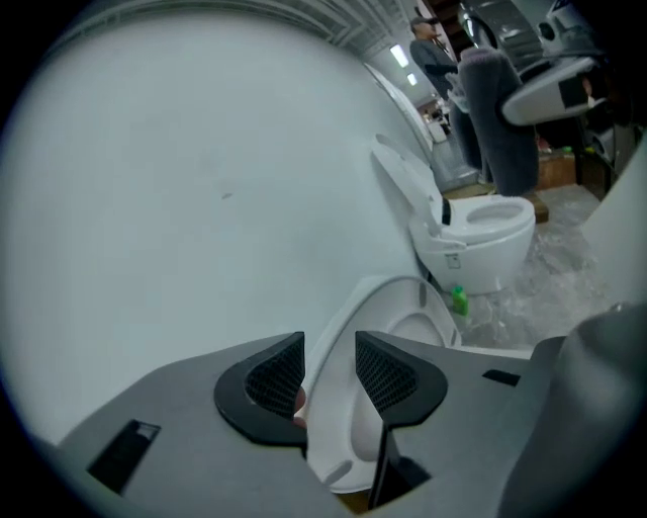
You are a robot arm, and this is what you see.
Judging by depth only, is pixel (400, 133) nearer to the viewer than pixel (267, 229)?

No.

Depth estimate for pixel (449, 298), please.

Approx. 732 mm.

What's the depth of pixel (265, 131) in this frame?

Approx. 346 mm.

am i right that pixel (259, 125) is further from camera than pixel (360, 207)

No.

